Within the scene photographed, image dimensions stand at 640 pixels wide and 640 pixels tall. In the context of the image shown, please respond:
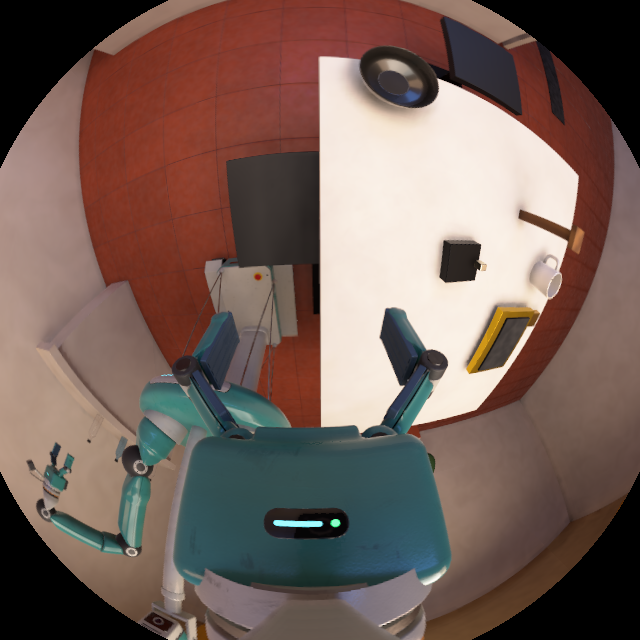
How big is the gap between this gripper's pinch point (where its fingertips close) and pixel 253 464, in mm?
99

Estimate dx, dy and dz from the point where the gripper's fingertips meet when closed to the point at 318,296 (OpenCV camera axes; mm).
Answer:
(-2, -146, 1160)

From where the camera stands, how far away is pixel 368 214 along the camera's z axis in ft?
1.154

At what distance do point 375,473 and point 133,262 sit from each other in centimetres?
179.0

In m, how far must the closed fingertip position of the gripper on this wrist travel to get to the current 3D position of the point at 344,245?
0.294

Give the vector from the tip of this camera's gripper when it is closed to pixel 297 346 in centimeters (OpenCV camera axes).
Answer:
(-16.3, 19.7, 146.1)

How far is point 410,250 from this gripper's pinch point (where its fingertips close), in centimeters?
35.2

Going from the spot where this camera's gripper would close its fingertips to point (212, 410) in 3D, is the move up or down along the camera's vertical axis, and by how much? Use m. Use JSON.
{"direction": "down", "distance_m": 0.032}

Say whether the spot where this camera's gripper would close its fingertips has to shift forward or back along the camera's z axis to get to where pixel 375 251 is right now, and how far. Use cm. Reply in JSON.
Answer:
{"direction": "forward", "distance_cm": 25.9}

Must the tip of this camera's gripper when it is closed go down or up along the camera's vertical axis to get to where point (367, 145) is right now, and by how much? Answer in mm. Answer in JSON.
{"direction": "up", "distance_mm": 303}

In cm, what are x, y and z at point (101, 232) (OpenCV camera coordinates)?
(-166.1, -66.5, 90.5)

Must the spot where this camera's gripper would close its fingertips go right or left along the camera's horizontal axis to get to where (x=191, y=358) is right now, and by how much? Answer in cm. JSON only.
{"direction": "left", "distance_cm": 5.6}

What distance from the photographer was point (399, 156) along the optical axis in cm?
28.4

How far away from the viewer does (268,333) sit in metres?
1.225

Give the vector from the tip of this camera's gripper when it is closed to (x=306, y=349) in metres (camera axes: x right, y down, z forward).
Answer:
(-0.096, 0.223, 1.482)

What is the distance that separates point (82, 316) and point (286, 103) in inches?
69.15

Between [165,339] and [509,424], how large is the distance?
5.299 meters

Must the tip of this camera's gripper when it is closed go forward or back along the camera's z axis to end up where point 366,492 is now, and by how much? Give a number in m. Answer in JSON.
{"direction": "back", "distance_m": 0.098}

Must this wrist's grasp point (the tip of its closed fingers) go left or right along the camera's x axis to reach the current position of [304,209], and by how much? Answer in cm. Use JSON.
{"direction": "left", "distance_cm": 4.1}

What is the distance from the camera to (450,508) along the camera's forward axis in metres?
1.688
